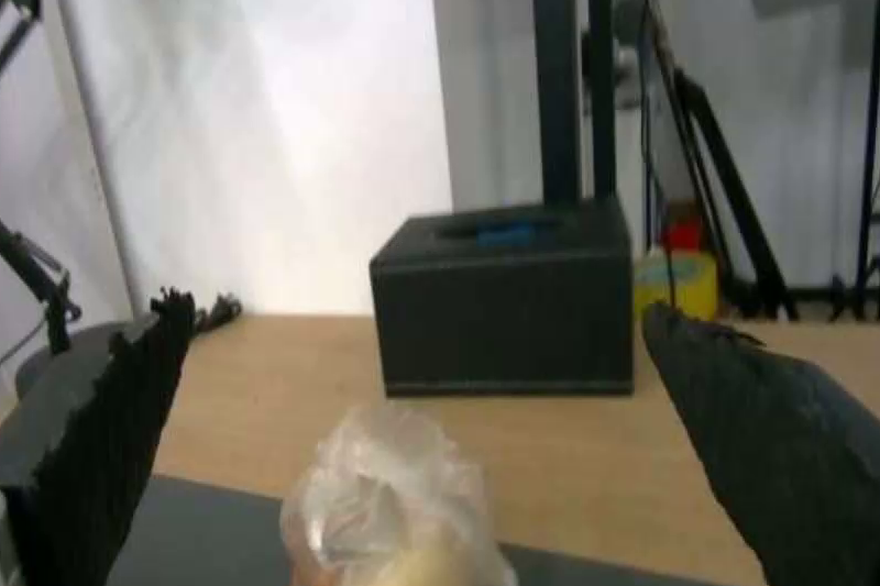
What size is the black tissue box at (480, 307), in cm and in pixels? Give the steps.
Actual size ~ 19.3 cm
Edges: (376, 317), (631, 294)
Size in pixels = sqrt((631 - 376)**2 + (317 - 294)**2) = 256 px
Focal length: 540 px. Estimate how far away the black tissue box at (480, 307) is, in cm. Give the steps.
Distance = focal length * actual size / size in pixels = 540 * 19.3 / 256 = 40.7 cm
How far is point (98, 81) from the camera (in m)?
0.756
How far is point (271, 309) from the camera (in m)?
0.724
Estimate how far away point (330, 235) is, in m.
0.648
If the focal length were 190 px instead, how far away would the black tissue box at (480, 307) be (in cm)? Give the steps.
Distance = focal length * actual size / size in pixels = 190 * 19.3 / 256 = 14.3 cm
